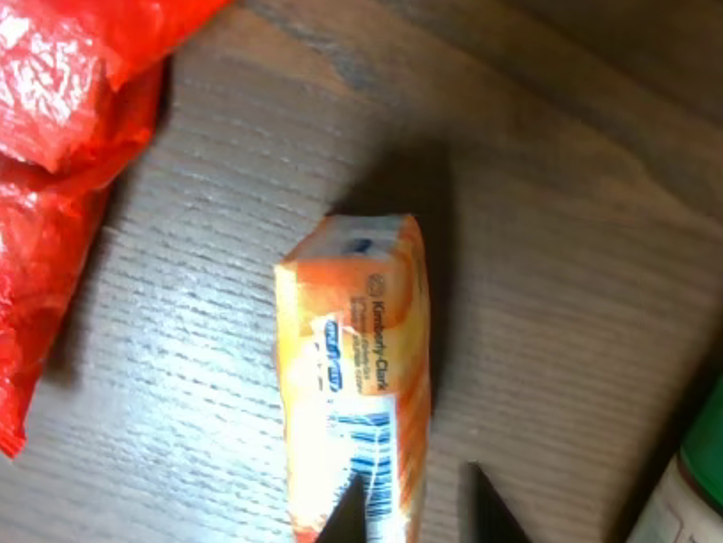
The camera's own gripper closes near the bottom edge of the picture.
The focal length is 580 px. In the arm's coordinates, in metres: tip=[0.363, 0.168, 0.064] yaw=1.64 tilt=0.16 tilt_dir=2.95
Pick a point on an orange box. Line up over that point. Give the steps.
Orange box: at (353, 300)
Going straight down, the gripper lands at: (401, 454)
Offset right in the picture ≈ -0.008 m
Offset up in the picture ≈ 0.033 m
Picture right, in the arm's axes = (cos(yaw), sin(yaw)) = (cos(1.64), sin(1.64)) = (-0.069, 0.998)
Picture up, in the arm's axes = (-sin(yaw), cos(yaw)) = (-0.998, -0.069)
Move = offset right × picture right + offset up × picture up = -0.008 × (-0.069, 0.998) + 0.033 × (-0.998, -0.069) = (-0.032, -0.010) m
Goal = tip + move = (0.363, 0.168) + (-0.032, -0.010) = (0.331, 0.158) m
Distance to move = √((-0.032)² + (-0.010)²) = 0.034 m
Already lined up (within 0.02 m)? 0.034 ≥ 0.02, so no
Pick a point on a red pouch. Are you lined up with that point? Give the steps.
Red pouch: at (4, 80)
Going straight down, the gripper lands at: (401, 454)
Offset right in the picture ≈ -0.080 m
Offset up in the picture ≈ 0.072 m
Picture right, in the arm's axes = (cos(yaw), sin(yaw)) = (cos(1.64), sin(1.64)) = (-0.069, 0.998)
Picture up, in the arm's axes = (-sin(yaw), cos(yaw)) = (-0.998, -0.069)
Move = offset right × picture right + offset up × picture up = -0.080 × (-0.069, 0.998) + 0.072 × (-0.998, -0.069) = (-0.066, -0.085) m
Goal = tip + move = (0.363, 0.168) + (-0.066, -0.085) = (0.297, 0.083) m
Distance to move = √((-0.066)² + (-0.085)²) = 0.108 m
Lined up (within 0.02 m)? 0.108 ≥ 0.02, so no
